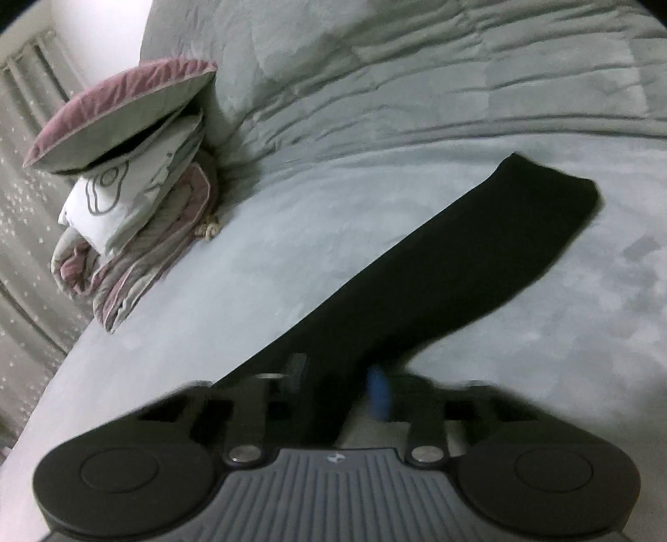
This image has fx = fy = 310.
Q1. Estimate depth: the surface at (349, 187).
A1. 31.1 cm.

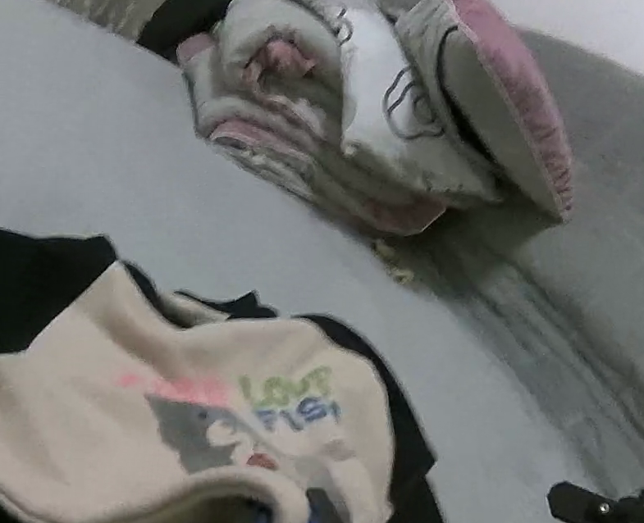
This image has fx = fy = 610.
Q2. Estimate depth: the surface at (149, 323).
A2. 35.4 cm.

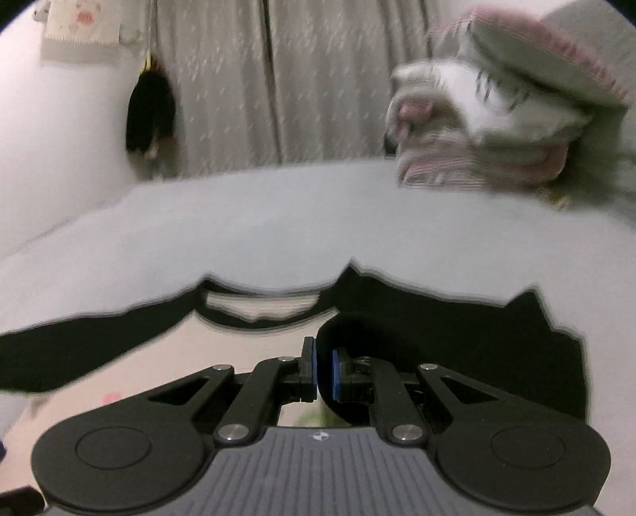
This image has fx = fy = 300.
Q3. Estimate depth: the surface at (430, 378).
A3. 8.0 cm.

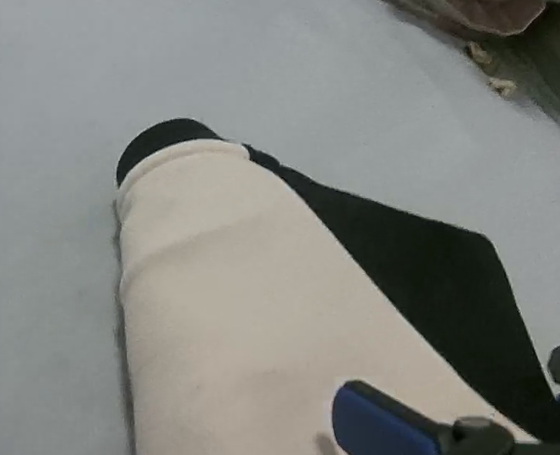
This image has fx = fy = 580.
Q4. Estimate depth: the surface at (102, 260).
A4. 22.8 cm.

